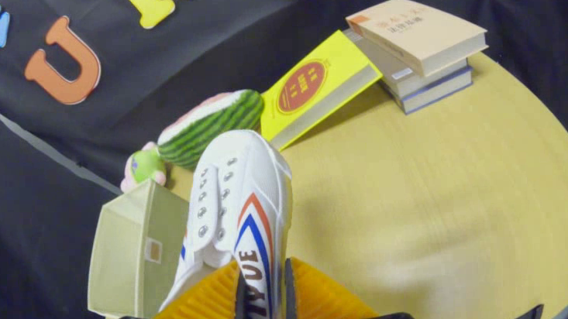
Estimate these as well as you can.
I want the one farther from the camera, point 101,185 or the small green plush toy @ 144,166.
point 101,185
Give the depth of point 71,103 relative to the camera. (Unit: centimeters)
approx. 62.8 cm
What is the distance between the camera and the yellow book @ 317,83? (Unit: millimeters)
approx. 413 mm
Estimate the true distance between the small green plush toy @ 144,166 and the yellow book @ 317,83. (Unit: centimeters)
approx. 45.8 cm
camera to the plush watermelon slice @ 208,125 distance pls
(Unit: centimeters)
approx. 47.0 cm
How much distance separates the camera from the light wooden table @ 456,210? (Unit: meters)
approx. 0.230 m
